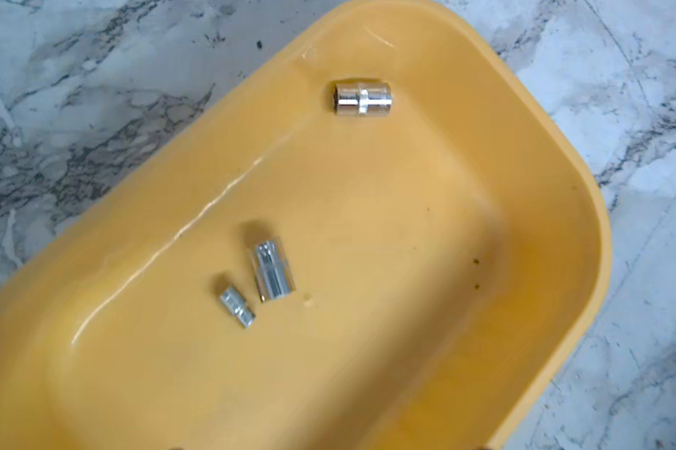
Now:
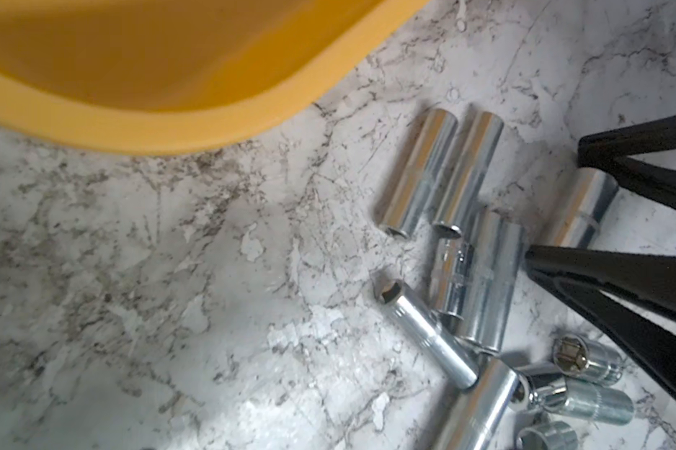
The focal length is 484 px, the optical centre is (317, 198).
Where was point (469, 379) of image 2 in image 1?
out of view
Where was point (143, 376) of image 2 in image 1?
out of view
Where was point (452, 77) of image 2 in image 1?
out of view
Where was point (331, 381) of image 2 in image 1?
out of view
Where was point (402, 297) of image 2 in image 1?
out of view
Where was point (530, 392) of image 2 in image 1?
out of view
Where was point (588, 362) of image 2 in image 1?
out of view
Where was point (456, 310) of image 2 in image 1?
out of view
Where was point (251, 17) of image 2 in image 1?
out of view
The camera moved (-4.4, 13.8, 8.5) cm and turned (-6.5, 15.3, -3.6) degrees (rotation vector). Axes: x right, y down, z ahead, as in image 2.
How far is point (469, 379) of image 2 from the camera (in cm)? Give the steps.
In image 1: out of view, so can't triangulate
Estimated depth ≈ 16.6 cm
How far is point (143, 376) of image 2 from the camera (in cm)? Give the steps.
In image 1: out of view, so can't triangulate
Estimated depth ≈ 12.9 cm
